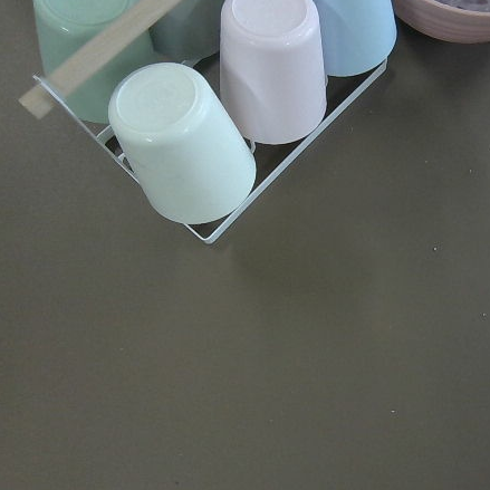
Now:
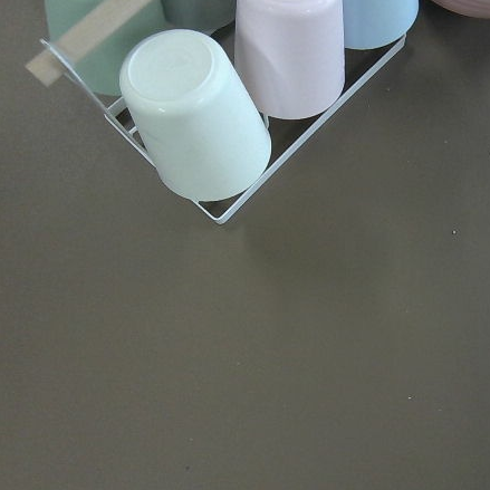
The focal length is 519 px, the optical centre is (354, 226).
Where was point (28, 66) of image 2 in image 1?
[21, 100]
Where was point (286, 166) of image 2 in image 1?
[271, 188]
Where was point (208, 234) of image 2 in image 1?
[197, 254]
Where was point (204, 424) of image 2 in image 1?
[194, 440]
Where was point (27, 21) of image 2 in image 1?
[21, 50]
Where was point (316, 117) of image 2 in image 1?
[299, 141]
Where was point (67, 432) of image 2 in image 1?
[59, 449]
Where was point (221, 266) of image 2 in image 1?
[210, 284]
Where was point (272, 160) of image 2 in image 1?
[258, 182]
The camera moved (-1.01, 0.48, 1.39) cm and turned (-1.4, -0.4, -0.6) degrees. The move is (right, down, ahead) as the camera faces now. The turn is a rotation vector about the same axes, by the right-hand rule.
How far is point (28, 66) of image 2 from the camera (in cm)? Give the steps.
Match in image 1: (21, 100)
Lens distortion: small
With the camera's turn undone = (21, 100) rotated by (1.4, 0.4, 0.6) degrees = (25, 84)
Disparity in y = 84 - 66 = 18 px
Pixels from centre = 84 - 226 = -142 px
Depth = (focal length × move down - pixels from centre × move ahead) / disparity = (519 × 0.48 - (-142) × 1.39) / 18 = (249.12 - (-197.38)) / 18 = 446.5 / 18 = 24.8 cm
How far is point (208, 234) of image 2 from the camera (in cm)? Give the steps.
Match in image 1: (197, 254)
Lens distortion: small
With the camera's turn undone = (197, 254) rotated by (1.4, 0.4, 0.6) degrees = (201, 240)
Disparity in x = 201 - 208 = -7 px, too small to triangulate
Depth by eye ≈ 40.9 cm
